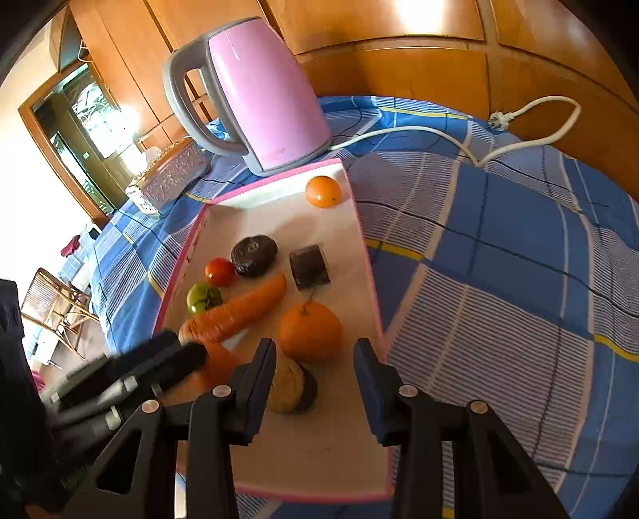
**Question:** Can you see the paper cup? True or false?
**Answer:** false

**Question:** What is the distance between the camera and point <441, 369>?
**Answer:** about 13.2 centimetres

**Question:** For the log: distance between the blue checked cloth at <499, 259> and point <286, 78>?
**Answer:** about 30.8 centimetres

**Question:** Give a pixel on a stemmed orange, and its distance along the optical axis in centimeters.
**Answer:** <310, 331>, 13.7 centimetres

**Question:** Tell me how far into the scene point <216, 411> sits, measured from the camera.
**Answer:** about 6.4 centimetres

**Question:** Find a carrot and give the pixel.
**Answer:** <236, 308>

